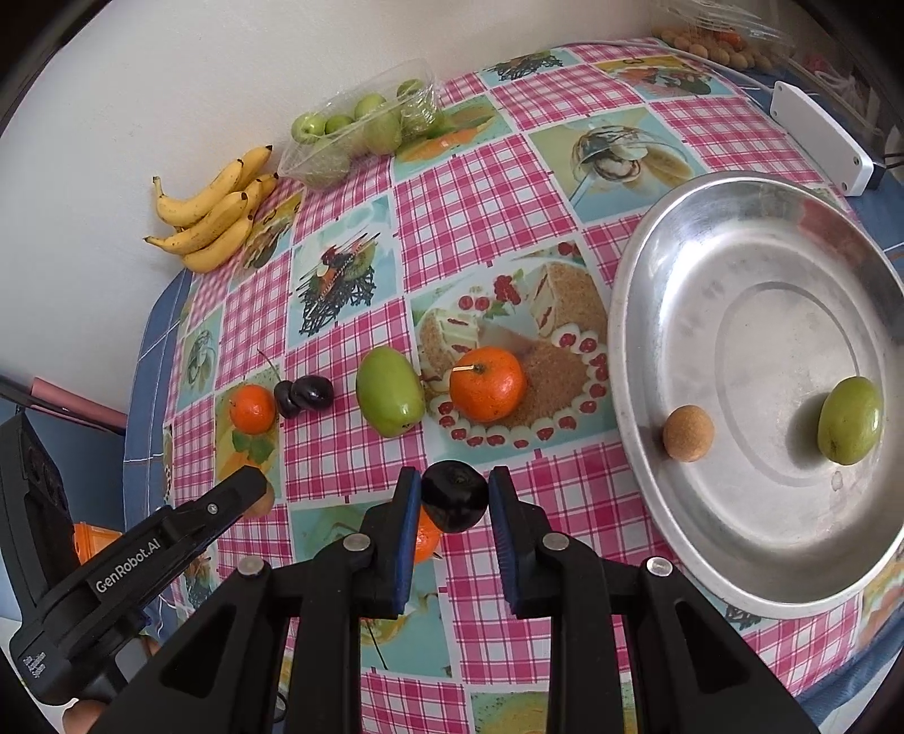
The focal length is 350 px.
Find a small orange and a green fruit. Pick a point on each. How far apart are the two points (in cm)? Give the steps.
Small orange: pixel (487, 383), depth ≈ 15.7 cm
Green fruit: pixel (387, 383), depth ≈ 17.7 cm
Gap in the image plane ≈ 4.9 cm
Depth gap = 17.7 - 15.7 = 2.0 cm
Straight-line distance = √(gap in the image plane² + depth gap²) = √(4.9² + 2.0²) = 5.3 cm
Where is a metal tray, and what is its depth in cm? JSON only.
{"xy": [729, 332], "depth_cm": 13.7}
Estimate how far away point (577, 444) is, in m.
0.16
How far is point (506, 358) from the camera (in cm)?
16.1
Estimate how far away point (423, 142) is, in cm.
27.8
